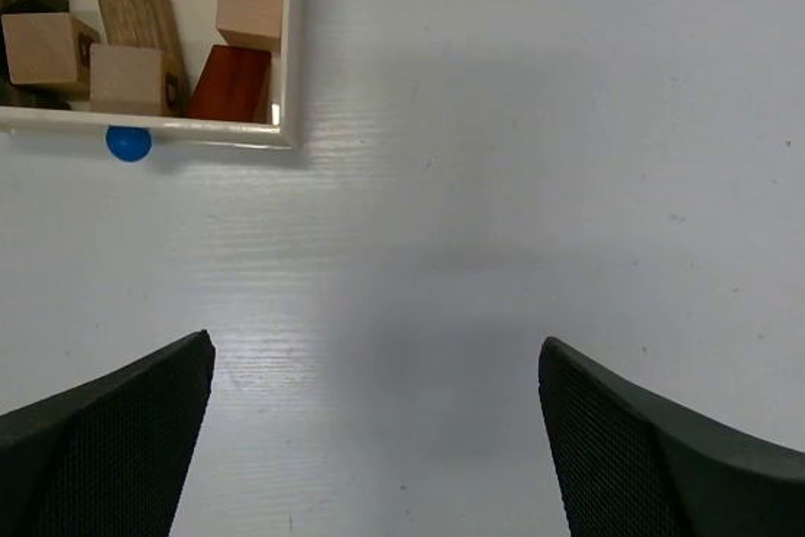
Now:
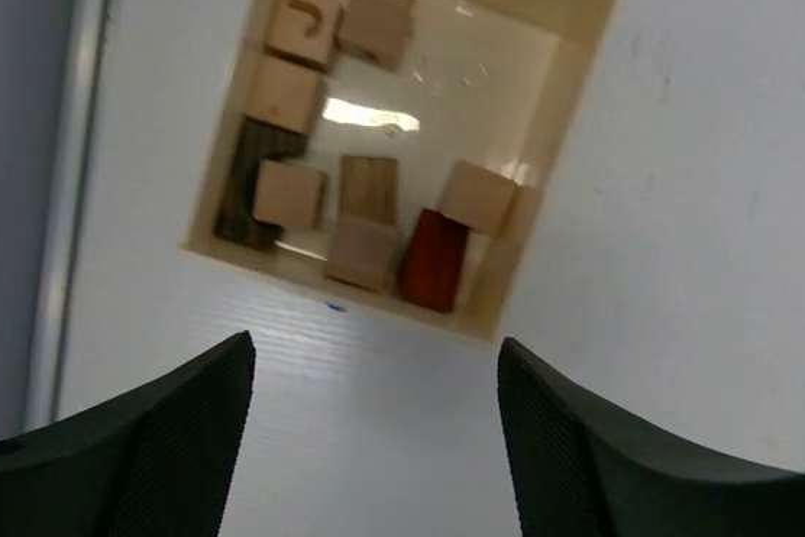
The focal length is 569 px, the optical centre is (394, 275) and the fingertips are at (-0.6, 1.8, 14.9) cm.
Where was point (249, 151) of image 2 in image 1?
out of view
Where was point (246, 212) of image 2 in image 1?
[2, 78]
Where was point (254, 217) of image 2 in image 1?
[11, 83]
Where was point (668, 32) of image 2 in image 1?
out of view
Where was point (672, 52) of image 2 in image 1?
out of view
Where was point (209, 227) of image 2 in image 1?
out of view
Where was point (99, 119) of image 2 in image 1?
out of view
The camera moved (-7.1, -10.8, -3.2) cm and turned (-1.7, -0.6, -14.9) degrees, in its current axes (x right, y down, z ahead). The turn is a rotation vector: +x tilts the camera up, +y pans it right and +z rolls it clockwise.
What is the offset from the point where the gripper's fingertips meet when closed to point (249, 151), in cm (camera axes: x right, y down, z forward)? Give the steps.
In image 1: out of view, so can't triangulate
Depth by eye ~ 27.7 cm
Right of the camera = (x - centre x) * depth / focal length = (249 - 394) * 27.7 / 569 = -7.1 cm
Down from the camera = (y - centre y) * depth / focal length = (151 - 275) * 27.7 / 569 = -6.0 cm
Offset = (right, down, depth) - fingertips = (-7.1, -6.0, 27.7) - (-0.6, 1.8, 14.9) = (-6.5, -7.8, 12.8) cm
Would closing now pinch that exact spot? no
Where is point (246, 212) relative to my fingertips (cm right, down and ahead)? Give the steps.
In image 1: (2, 78)
Lens distortion: small
Corrected for the turn = (2, 78) rotated by (1.7, 0.6, 14.9) degrees = (72, -34)
Shift in y = -34 - 212 = -246 px
Pixels from centre = -34 - 275 = -309 px
Depth = (focal length * move down - pixels from centre * move ahead) / shift = (569 * (-10.8) - (-309) * (-3.2)) / (-246) = (-6145.2 - 988.8) / (-246) = -7134 / (-246) = 29.0 cm
Right of the camera = (x - centre x) * depth / focal length = (246 - 394) * 29.0 / 569 = -7.5 cm
Down from the camera = (y - centre y) * depth / focal length = (212 - 275) * 29.0 / 569 = -3.2 cm
Offset = (right, down, depth) - fingertips = (-7.5, -3.2, 29.0) - (-0.6, 1.8, 14.9) = (-6.9, -5.0, 14.1) cm
Would closing now pinch that exact spot? no
